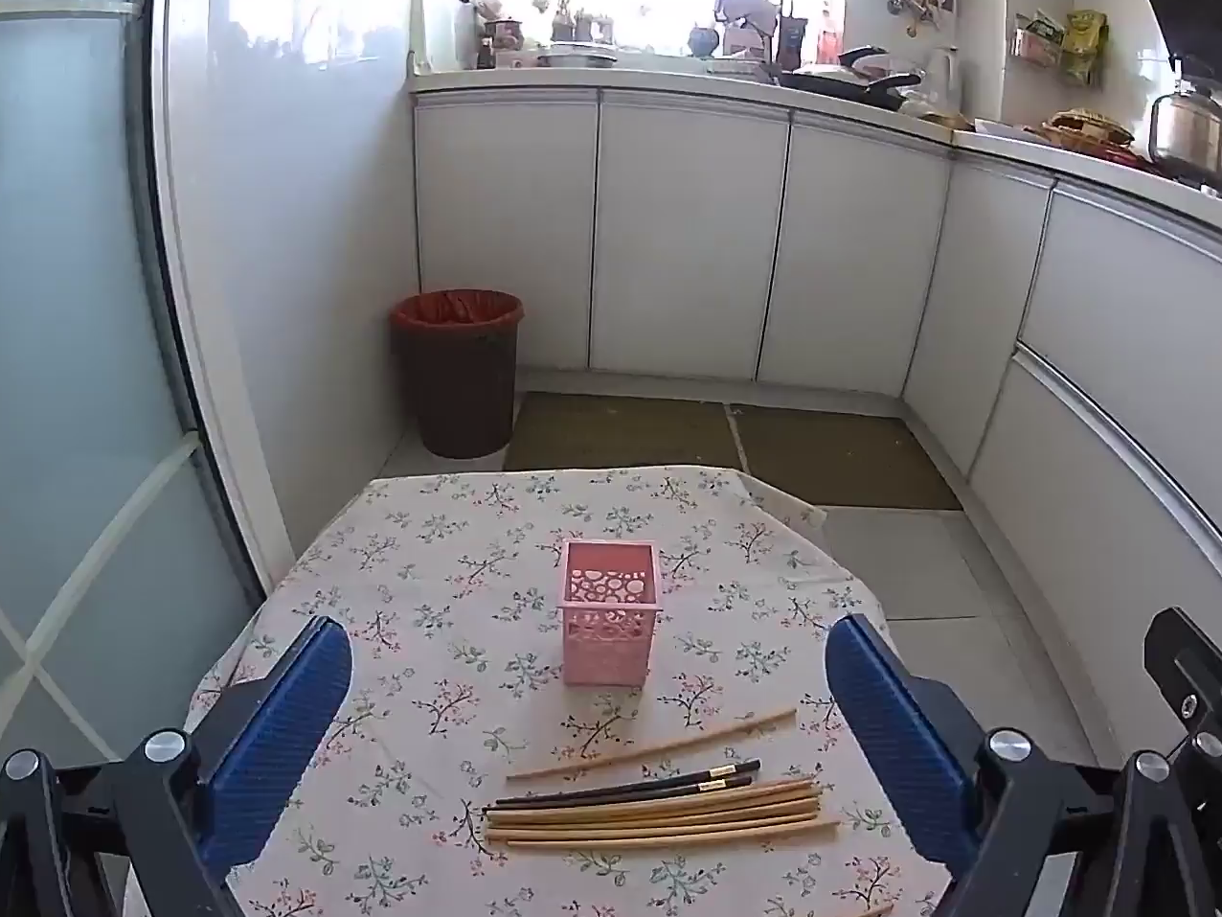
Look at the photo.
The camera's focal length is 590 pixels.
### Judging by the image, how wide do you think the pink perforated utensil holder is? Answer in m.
0.069 metres

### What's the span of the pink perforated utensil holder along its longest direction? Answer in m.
0.121 metres

